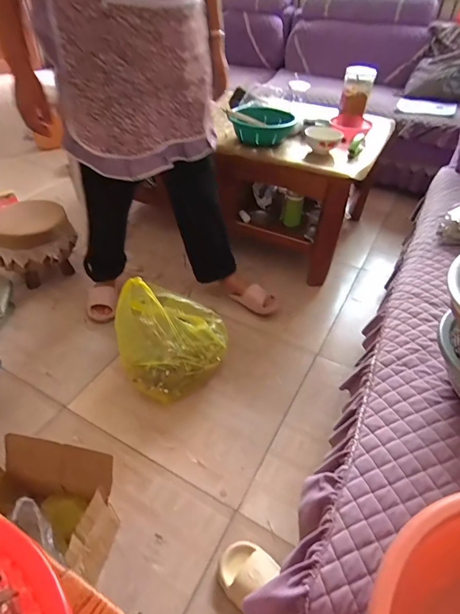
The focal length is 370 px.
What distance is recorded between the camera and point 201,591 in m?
0.82

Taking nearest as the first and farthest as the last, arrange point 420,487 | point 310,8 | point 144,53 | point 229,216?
point 420,487, point 144,53, point 229,216, point 310,8

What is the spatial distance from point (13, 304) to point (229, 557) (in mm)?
1181

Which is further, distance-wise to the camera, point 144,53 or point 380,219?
point 380,219

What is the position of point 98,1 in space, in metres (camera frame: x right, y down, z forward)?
(-0.264, -0.612, 0.749)

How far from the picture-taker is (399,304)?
35.58 inches

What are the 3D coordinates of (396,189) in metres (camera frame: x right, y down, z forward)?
(0.943, -0.665, 2.115)

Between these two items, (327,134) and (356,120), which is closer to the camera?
(327,134)

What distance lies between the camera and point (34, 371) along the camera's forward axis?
1.25 m

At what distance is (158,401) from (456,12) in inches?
101.55

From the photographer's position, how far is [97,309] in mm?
1404

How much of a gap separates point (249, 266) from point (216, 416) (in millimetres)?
675

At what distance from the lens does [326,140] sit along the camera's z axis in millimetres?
1319

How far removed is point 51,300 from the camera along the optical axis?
4.845 ft

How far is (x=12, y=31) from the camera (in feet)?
2.65

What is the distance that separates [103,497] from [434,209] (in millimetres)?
1309

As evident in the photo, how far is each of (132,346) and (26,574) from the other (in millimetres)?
785

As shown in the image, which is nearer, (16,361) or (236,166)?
(16,361)

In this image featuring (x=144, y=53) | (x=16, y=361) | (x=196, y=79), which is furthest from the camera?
(x=16, y=361)

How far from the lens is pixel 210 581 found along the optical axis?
834 mm

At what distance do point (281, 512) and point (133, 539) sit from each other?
367 mm

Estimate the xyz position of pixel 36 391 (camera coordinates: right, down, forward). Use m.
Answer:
(-0.610, 0.268, 1.179)

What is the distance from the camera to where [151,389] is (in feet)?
3.65
